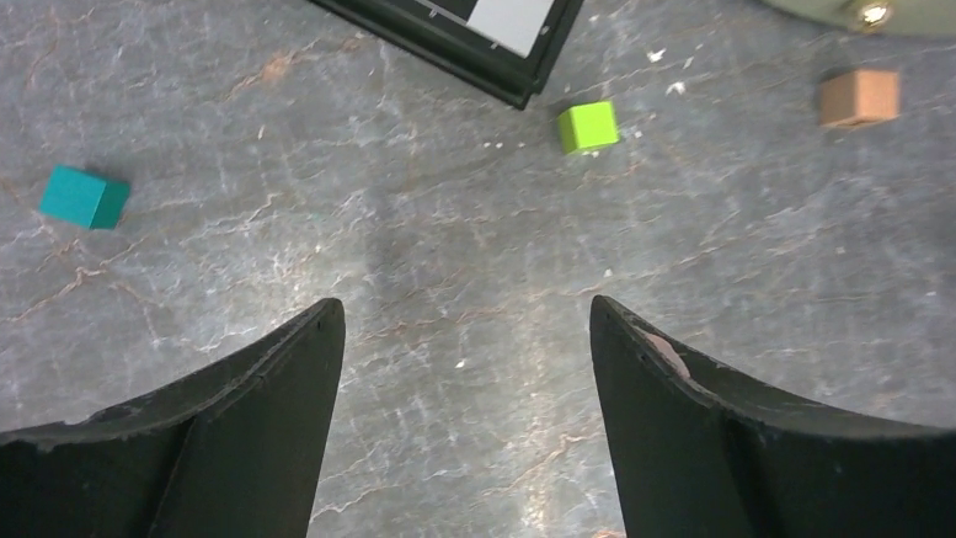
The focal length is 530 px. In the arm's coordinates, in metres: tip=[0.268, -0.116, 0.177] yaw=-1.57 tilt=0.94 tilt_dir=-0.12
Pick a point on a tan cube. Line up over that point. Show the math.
Tan cube: at (860, 94)
Spot straight below the gripper: (423, 289)
Gap right in the image ≈ 0.268 m
Gap up in the image ≈ 0.118 m
Image right, in the arm's axes = (cos(yaw), sin(yaw)) = (cos(-1.57), sin(-1.57)) = (0.001, -1.000)
Image up, in the arm's axes = (-sin(yaw), cos(yaw)) = (1.000, 0.001)
Move = gap right × image right + gap up × image up = 0.268 × (0.001, -1.000) + 0.118 × (1.000, 0.001) = (0.118, -0.268) m
New position = tip + move = (0.268, -0.116) + (0.118, -0.268) = (0.386, -0.384) m
Length of the move = √(0.118² + (-0.268)²) = 0.293 m
Lined up to begin with (within 0.02 m)? 0.293 ≥ 0.02, so no
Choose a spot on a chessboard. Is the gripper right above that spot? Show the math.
Chessboard: at (473, 5)
Spot straight below the gripper: (423, 289)
Gap right in the image ≈ 0.023 m
Gap up in the image ≈ 0.149 m
Image right, in the arm's axes = (cos(yaw), sin(yaw)) = (cos(-1.57), sin(-1.57)) = (0.001, -1.000)
Image up, in the arm's axes = (-sin(yaw), cos(yaw)) = (1.000, 0.001)
Move = gap right × image right + gap up × image up = 0.023 × (0.001, -1.000) + 0.149 × (1.000, 0.001) = (0.149, -0.023) m
New position = tip + move = (0.268, -0.116) + (0.149, -0.023) = (0.417, -0.139) m
Length of the move = √(0.149² + (-0.023)²) = 0.151 m
Lined up (within 0.02 m)? 0.151 ≥ 0.02, so no
